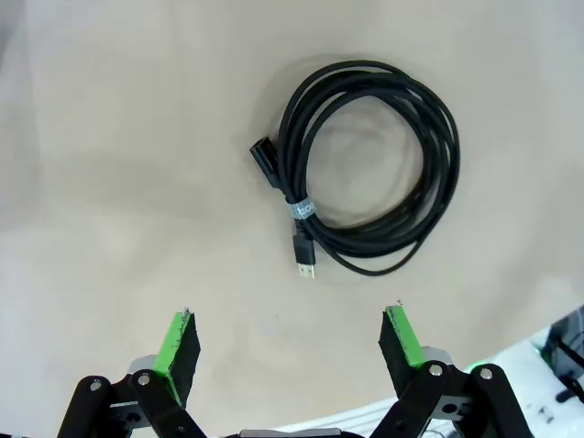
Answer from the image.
The distance from the camera to the surface at 519,107 comes out to 24 centimeters.
The surface at 60,160 is at a depth of 19 centimeters.
The camera is separated from the coil at 365,163 by 23 centimeters.
The estimated distance from the coil at 365,163 to the surface at 60,160 is 22 centimeters.
Measured from the camera, the surface at 399,164 is 23 centimeters away.
